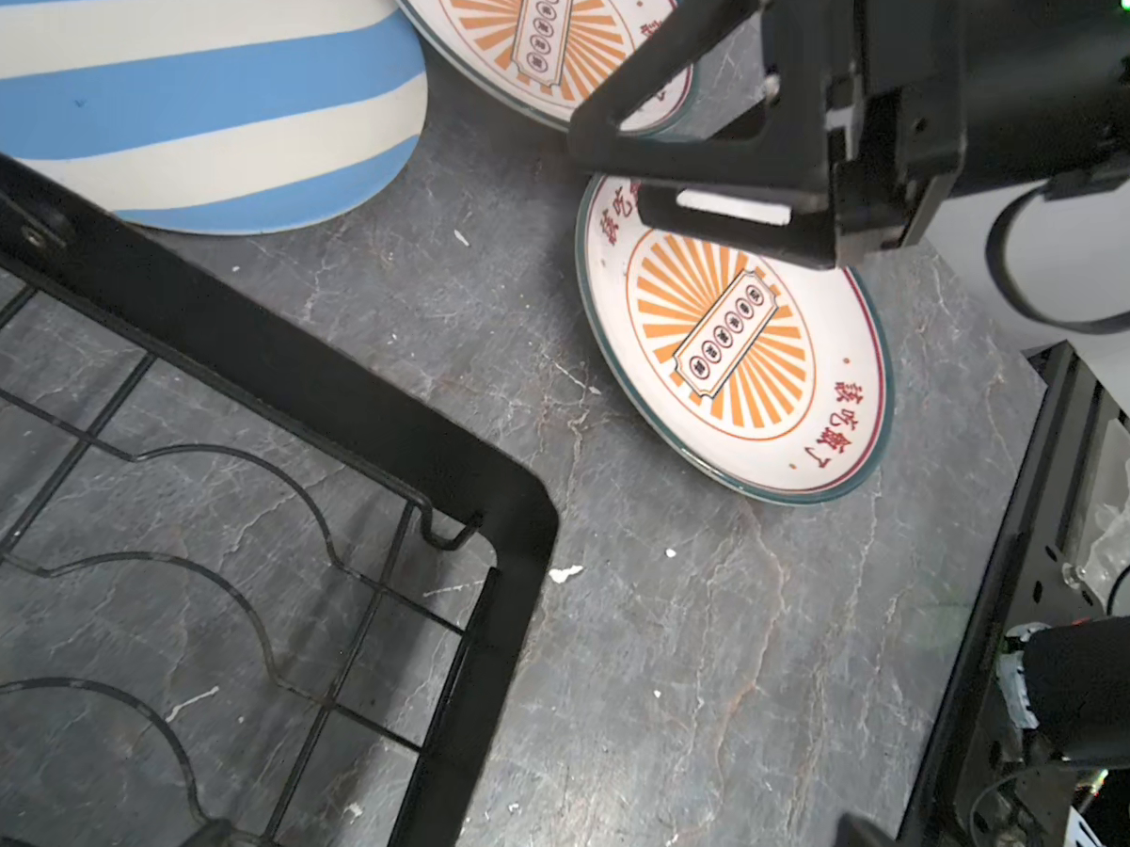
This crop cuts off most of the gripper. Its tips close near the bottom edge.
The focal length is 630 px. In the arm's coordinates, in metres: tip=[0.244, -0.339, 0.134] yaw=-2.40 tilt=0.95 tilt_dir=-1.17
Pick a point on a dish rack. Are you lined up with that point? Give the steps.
Dish rack: pixel (224, 675)
Going straight down, the gripper lands at: (378, 803)
Offset right in the image ~ -0.050 m
Offset up in the image ~ 0.035 m
Image right, in the arm's axes = (cos(yaw), sin(yaw)) = (cos(-2.40), sin(-2.40)) = (-0.737, -0.675)
Image up, in the arm's axes = (-sin(yaw), cos(yaw)) = (0.675, -0.737)
Move = offset right * image right + offset up * image up = -0.050 * (-0.737, -0.675) + 0.035 * (0.675, -0.737) = (0.060, 0.008) m
Goal = tip + move = (0.244, -0.339) + (0.060, 0.008) = (0.304, -0.331) m
Length of the move = sqrt(0.060**2 + 0.008**2) = 0.061 m
Lined up (within 0.02 m)? 0.061 >= 0.02, so no
